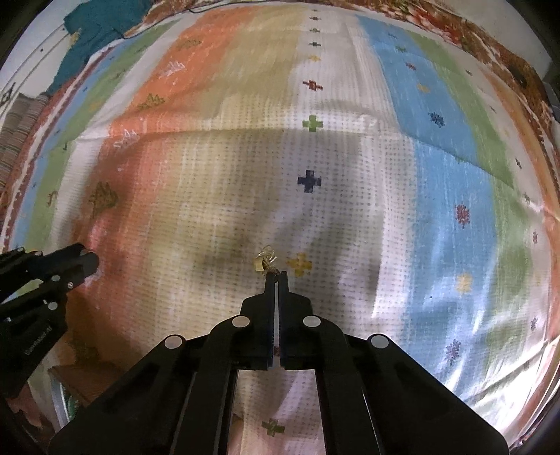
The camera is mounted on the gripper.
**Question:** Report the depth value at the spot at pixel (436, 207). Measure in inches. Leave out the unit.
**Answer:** 5.4

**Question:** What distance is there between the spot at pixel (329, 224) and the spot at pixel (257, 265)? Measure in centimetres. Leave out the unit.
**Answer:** 5.4

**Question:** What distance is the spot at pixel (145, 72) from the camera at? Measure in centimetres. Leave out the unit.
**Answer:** 21.0

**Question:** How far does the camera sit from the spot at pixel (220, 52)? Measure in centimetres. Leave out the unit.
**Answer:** 20.7

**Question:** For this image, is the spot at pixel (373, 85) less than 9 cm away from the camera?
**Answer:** no

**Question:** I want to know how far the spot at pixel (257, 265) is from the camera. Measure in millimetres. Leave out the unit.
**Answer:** 127

